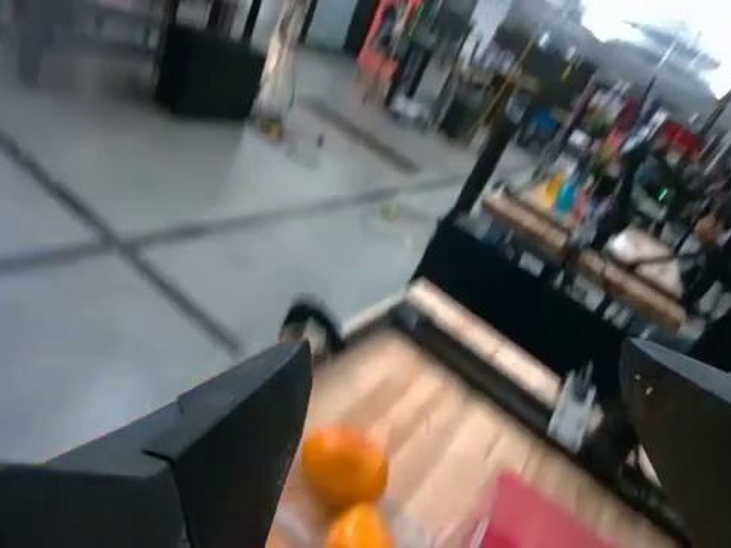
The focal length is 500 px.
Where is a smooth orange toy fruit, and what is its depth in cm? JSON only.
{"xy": [343, 461], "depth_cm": 45.6}
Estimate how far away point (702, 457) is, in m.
0.08
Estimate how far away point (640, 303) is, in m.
1.58
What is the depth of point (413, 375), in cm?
70.5
